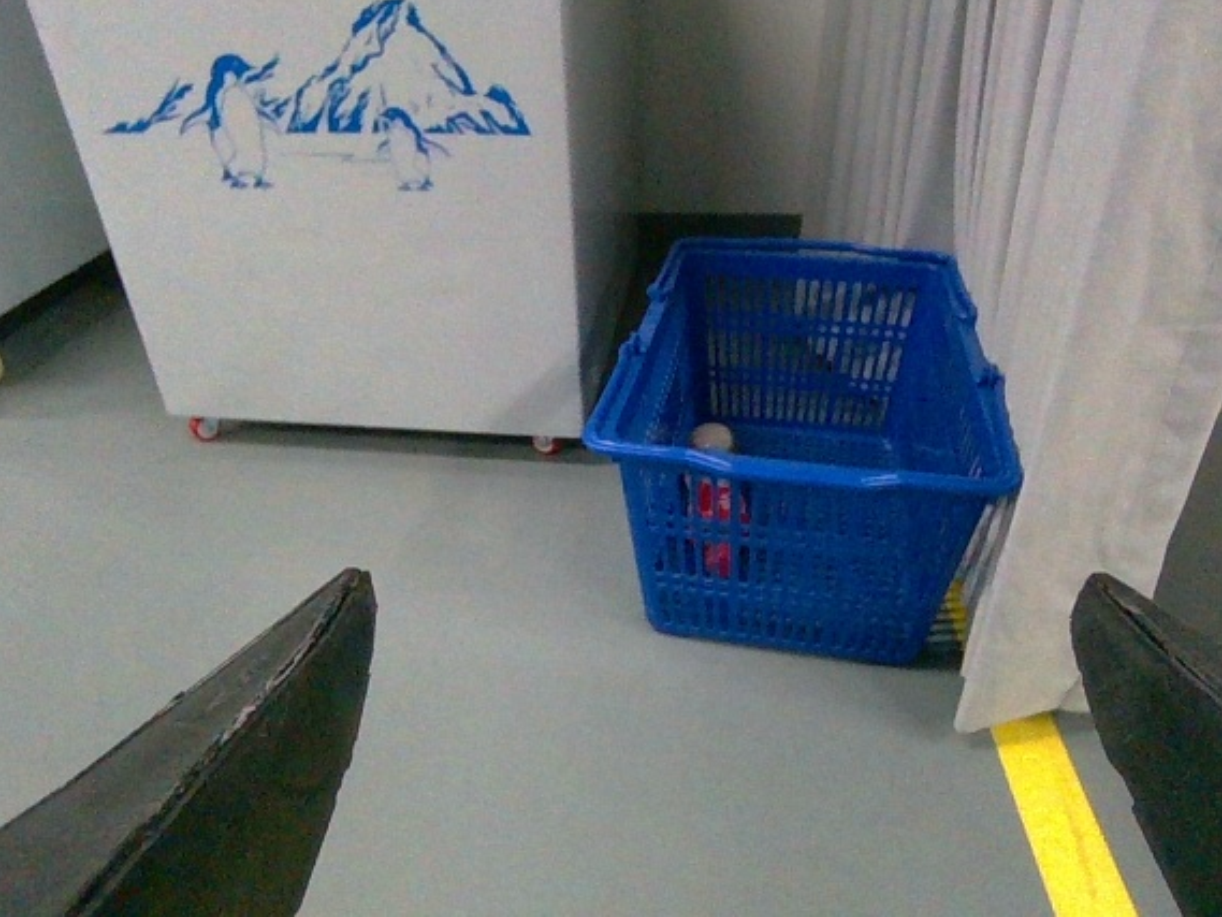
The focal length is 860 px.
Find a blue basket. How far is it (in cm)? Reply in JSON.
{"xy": [821, 540], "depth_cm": 70.7}
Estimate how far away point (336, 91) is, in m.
0.774
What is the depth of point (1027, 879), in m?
0.613
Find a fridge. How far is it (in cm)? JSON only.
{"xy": [348, 102], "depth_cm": 77.9}
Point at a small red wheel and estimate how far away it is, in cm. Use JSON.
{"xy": [205, 428], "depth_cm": 108.2}
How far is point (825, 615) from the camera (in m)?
0.755
